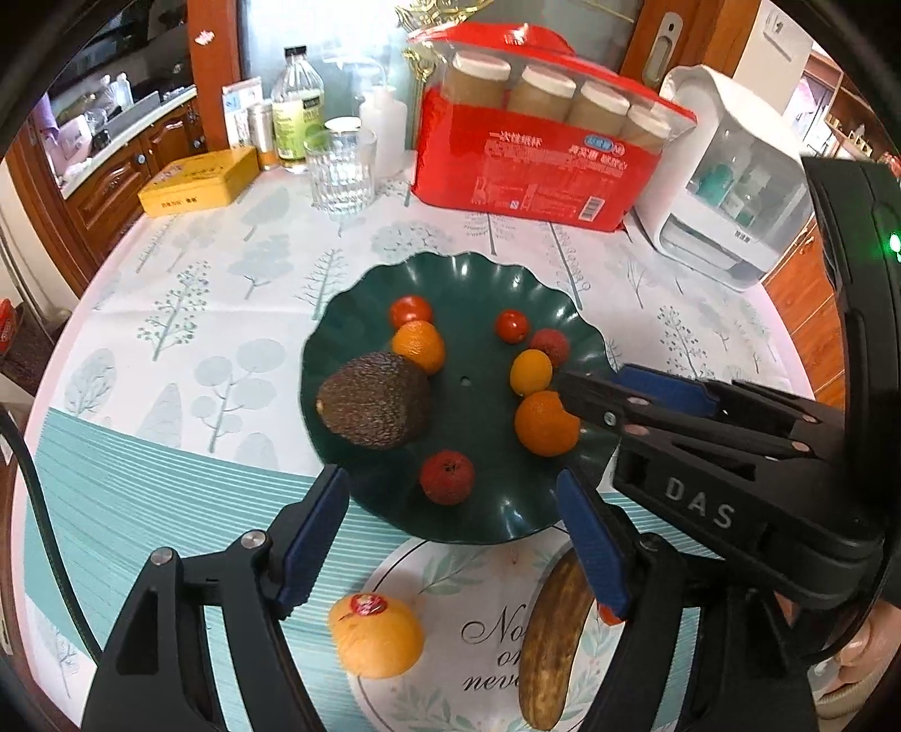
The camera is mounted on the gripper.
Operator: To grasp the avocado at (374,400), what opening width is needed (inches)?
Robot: approximately 2.8 inches
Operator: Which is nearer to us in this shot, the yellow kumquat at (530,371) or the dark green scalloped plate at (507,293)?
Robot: the yellow kumquat
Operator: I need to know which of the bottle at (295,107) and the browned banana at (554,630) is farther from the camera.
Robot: the bottle
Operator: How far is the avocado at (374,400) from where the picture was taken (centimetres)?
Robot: approximately 18.8 centimetres
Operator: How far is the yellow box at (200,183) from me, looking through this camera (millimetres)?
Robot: approximately 311 millimetres
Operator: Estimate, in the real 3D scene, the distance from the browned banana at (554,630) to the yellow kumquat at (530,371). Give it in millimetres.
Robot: approximately 174 millimetres
